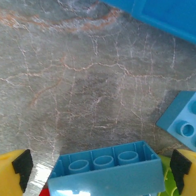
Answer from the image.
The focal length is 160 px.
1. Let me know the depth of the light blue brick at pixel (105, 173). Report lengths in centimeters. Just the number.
8.5
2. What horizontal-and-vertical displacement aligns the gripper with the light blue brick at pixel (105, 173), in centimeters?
right 0.2, down 0.2
